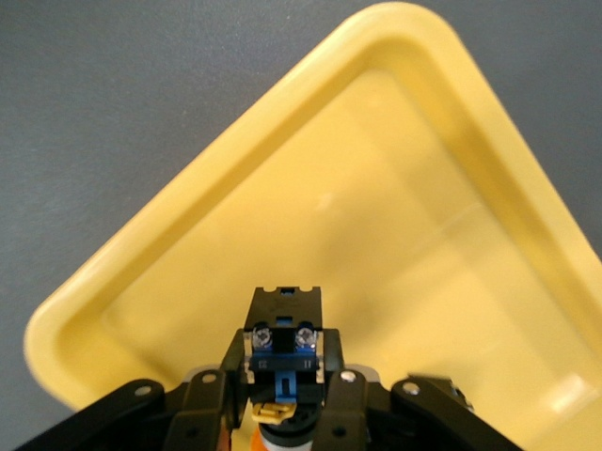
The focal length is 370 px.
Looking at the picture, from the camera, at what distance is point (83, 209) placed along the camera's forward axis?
0.195m

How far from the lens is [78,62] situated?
0.176 metres

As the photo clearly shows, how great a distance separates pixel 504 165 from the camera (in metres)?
0.187

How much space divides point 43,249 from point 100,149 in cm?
6.5

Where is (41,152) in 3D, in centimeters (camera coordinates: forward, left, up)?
(18.5, 13.4, 3.8)

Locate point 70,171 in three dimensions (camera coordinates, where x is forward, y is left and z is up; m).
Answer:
(0.189, 0.122, 0.029)

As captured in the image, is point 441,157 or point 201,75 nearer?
point 201,75

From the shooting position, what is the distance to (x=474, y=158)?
199 millimetres

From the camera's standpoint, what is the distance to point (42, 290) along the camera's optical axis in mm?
204

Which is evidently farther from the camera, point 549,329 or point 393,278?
point 549,329

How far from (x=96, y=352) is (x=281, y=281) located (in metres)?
0.110

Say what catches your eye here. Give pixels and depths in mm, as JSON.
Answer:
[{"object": "tray", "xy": [423, 188], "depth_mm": 210}]

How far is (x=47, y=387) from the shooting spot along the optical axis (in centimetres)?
18.2

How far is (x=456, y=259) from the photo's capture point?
0.225 meters

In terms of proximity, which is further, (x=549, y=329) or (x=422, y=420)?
(x=549, y=329)

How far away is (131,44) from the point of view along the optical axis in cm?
17.6

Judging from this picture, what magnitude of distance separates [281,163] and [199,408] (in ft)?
0.430

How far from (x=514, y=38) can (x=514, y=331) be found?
18.2 centimetres
